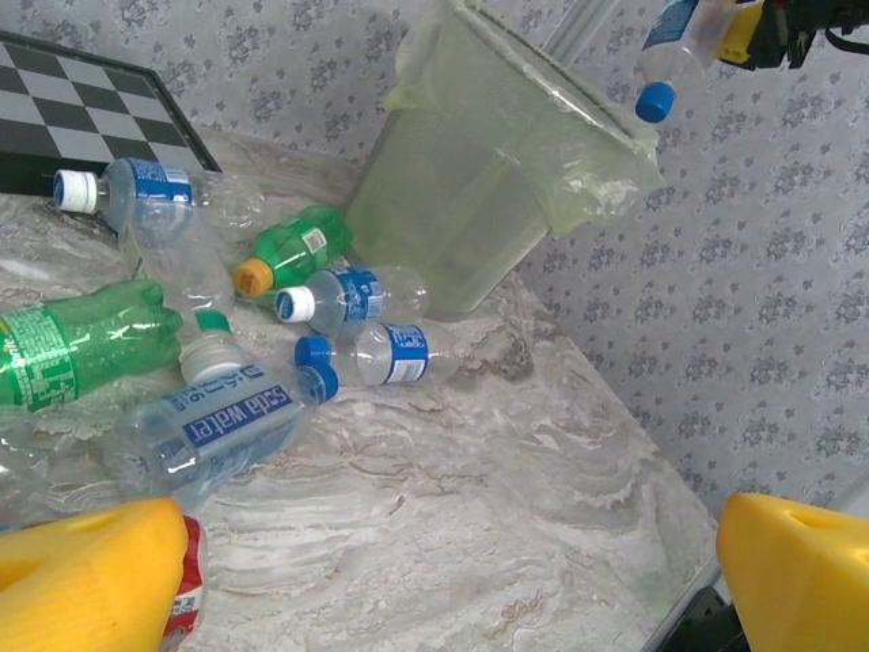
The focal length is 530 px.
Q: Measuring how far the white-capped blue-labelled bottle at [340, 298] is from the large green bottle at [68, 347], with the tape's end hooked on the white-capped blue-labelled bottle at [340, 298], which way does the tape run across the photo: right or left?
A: left
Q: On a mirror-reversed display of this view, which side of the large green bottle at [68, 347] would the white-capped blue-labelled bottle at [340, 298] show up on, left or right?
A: left
